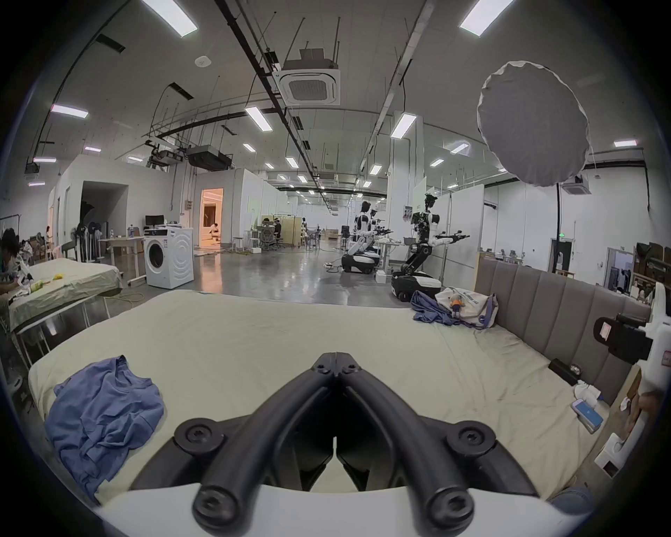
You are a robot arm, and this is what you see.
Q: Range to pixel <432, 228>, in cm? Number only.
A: 243.3
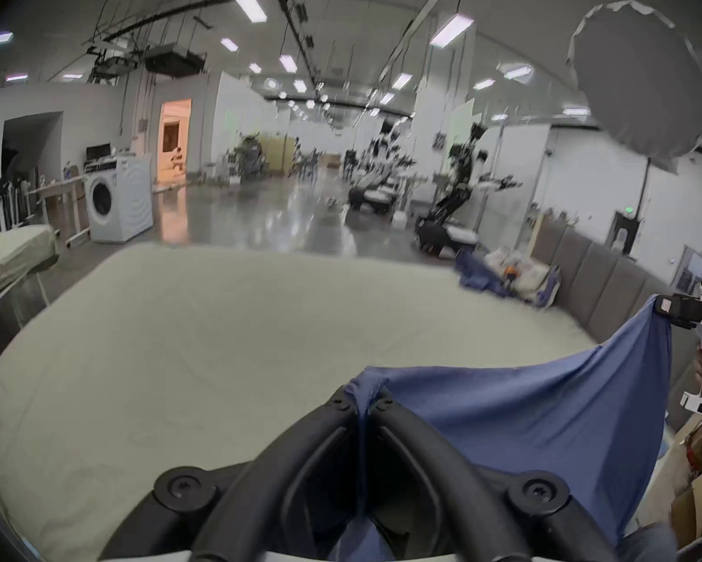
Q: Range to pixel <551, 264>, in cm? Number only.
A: 97.0
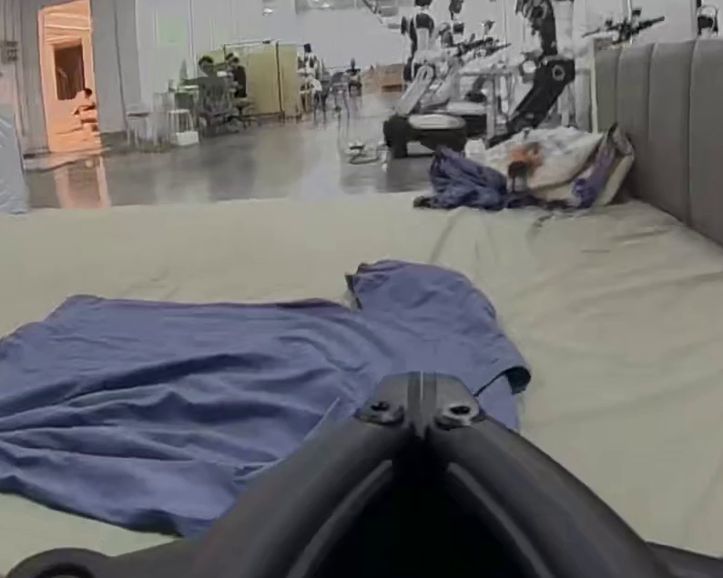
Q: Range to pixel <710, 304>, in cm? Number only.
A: 56.4
